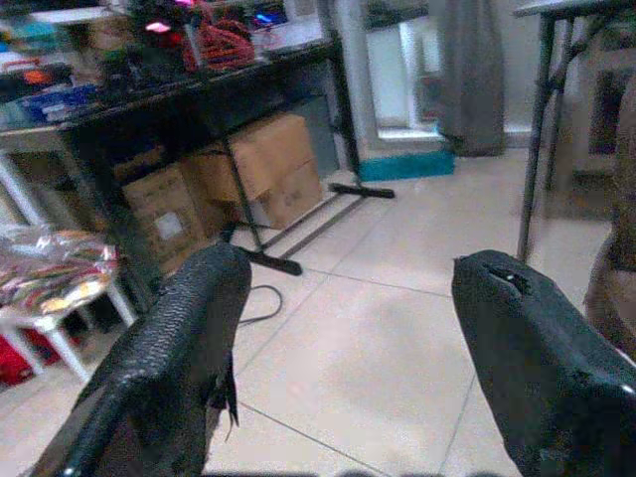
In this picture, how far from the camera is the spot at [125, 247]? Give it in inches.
43.7 inches, roughly.
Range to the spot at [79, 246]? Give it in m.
Estimated at 1.048 metres.
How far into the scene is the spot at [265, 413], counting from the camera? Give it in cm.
91.2 centimetres.
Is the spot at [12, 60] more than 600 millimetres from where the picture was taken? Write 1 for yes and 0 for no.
1
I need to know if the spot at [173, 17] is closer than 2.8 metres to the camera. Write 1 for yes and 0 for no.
1
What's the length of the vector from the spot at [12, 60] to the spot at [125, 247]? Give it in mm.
Approximately 669 millimetres.
